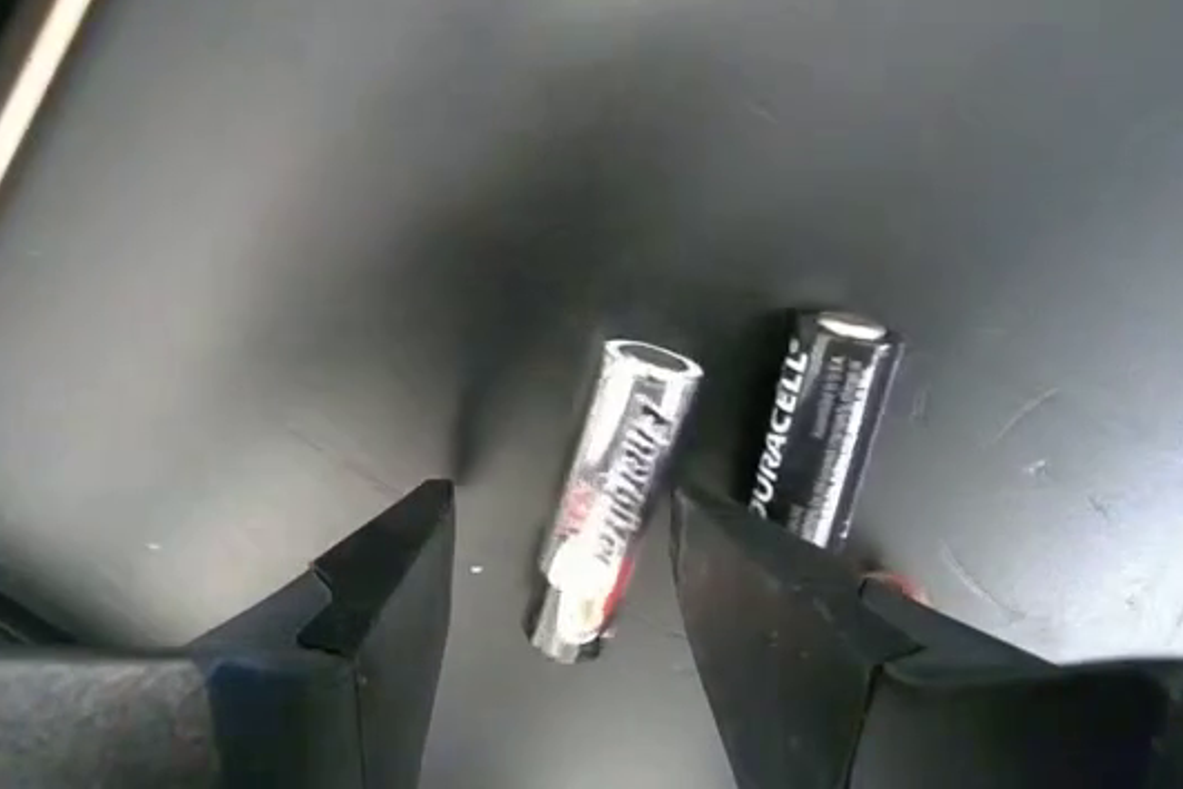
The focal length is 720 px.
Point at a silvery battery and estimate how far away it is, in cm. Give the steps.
Location: (611, 498)
Opposite edges: (565, 487), (644, 516)
Apparent size = sqrt((644 - 565)^2 + (516 - 487)^2) = 84 px
Real size: about 1.3 cm
Distance = focal length * real size / apparent size = 720 * 1.3 / 84 = 11.1 cm
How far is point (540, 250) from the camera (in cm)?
10.6
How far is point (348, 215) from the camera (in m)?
0.11
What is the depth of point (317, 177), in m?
0.10
